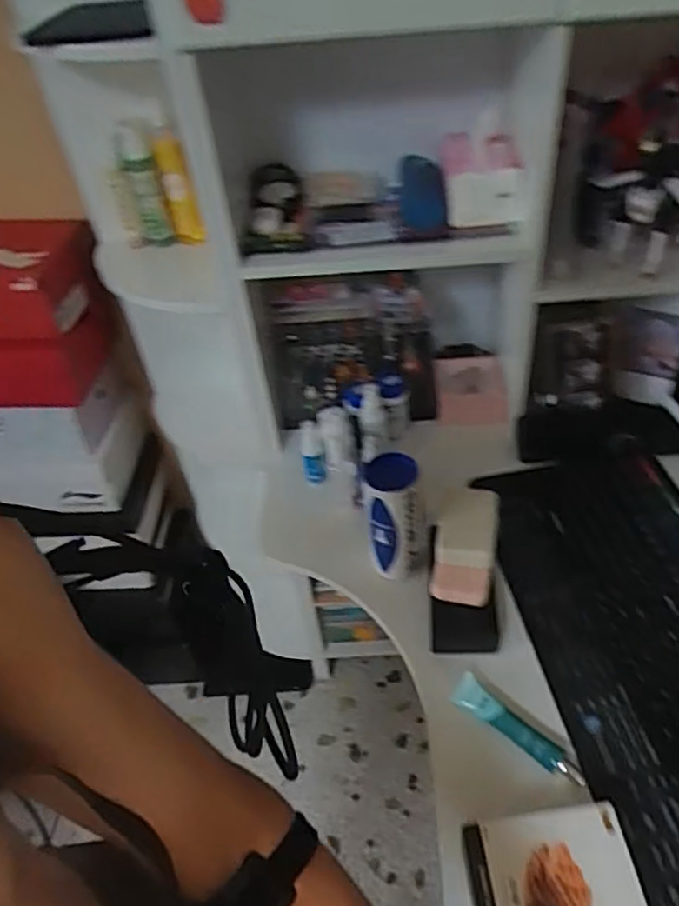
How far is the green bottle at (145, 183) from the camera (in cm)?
99.1
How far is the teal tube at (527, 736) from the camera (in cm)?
71.6
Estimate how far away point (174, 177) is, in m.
0.955
